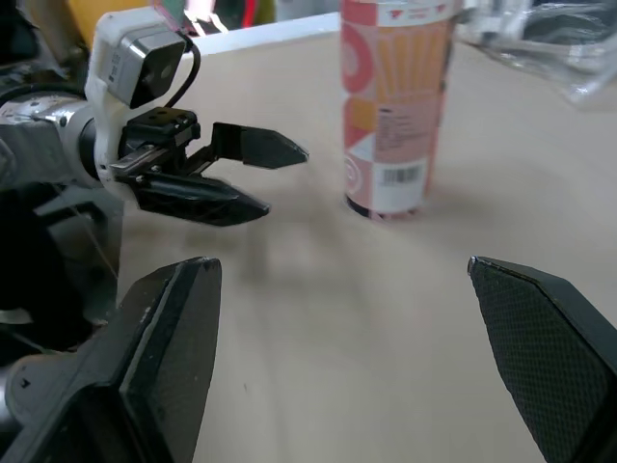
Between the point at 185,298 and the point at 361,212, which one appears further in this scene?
the point at 361,212

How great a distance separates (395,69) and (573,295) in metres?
0.182

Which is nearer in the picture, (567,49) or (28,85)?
(28,85)

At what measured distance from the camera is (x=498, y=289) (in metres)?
0.089

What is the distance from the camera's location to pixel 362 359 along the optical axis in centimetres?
20.5

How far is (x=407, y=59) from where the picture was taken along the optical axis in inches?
8.39

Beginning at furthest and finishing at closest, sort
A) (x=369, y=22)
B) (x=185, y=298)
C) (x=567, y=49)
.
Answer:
(x=567, y=49)
(x=369, y=22)
(x=185, y=298)

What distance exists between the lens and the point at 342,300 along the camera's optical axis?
0.234 m

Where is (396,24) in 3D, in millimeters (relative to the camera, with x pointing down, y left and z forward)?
(-114, -47, 204)

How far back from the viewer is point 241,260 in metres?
0.261

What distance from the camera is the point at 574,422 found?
0.064 m

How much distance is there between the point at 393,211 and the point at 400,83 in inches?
3.73

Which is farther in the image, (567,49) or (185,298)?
(567,49)

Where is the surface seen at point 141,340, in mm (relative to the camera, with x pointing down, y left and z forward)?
(17, 27, 61)

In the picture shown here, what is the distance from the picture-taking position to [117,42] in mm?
195

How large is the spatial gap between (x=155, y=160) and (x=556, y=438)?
0.229 metres

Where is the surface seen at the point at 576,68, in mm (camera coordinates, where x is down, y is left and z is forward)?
(-191, -308, 433)

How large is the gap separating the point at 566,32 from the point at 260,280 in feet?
1.494

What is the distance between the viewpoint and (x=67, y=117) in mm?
248

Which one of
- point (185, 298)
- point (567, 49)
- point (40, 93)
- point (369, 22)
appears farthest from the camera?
point (567, 49)

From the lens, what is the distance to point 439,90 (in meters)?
0.228

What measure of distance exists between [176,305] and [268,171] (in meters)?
0.276

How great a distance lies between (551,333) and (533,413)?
0.71 inches
